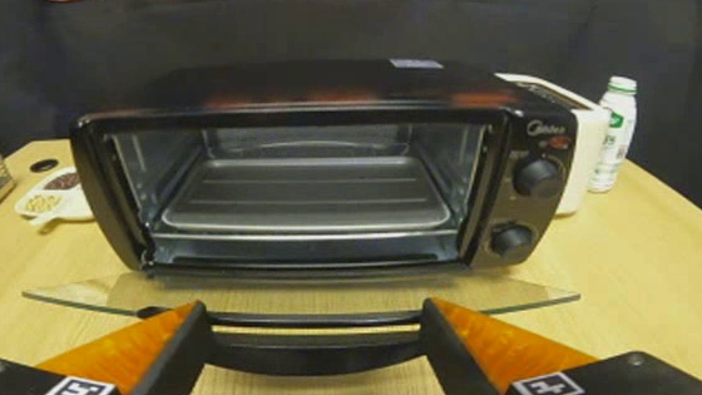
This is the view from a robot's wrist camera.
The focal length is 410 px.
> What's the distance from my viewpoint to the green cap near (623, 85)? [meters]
Approx. 0.467 meters.
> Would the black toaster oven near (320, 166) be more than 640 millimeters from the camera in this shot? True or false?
False.
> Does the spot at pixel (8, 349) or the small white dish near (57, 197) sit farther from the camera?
The small white dish near (57, 197).
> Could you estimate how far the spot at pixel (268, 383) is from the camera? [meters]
Approx. 0.252 meters.
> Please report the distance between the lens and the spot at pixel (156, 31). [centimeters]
Approx. 77.3 centimeters.
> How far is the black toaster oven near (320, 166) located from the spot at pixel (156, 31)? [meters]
Approx. 0.630 meters.
